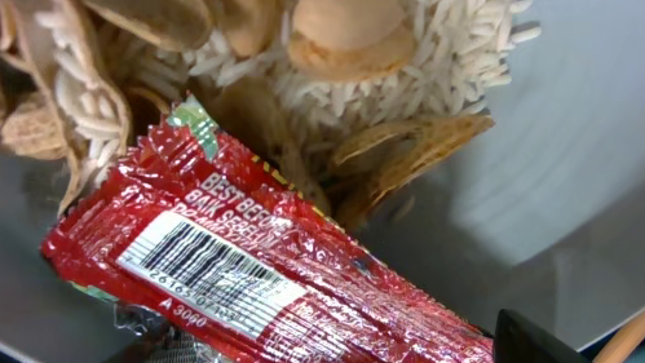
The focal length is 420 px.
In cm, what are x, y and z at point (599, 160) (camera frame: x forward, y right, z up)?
(10.5, 7.2, 0.5)

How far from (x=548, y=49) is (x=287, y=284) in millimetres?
74

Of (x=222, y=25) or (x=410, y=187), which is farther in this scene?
(x=410, y=187)

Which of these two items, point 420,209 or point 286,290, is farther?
point 420,209

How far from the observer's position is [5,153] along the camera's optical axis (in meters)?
0.074

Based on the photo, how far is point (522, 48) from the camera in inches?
3.41

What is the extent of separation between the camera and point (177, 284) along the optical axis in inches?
3.26

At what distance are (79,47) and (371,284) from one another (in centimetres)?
6.5

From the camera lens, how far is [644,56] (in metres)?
0.092

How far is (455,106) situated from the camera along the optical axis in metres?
0.088

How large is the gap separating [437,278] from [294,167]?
0.199ft

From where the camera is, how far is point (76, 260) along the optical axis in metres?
0.080

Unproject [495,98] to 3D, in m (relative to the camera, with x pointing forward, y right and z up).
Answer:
(0.091, 0.039, 0.018)

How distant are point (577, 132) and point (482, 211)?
3.0cm

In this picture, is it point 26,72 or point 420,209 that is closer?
point 26,72

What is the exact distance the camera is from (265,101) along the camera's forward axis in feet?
0.244

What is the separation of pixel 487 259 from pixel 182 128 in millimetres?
90

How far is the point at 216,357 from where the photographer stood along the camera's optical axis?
9.3 centimetres

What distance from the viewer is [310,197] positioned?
0.274ft

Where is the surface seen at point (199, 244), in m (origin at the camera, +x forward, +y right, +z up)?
(0.078, -0.022, -0.012)

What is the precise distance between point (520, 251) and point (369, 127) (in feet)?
0.214
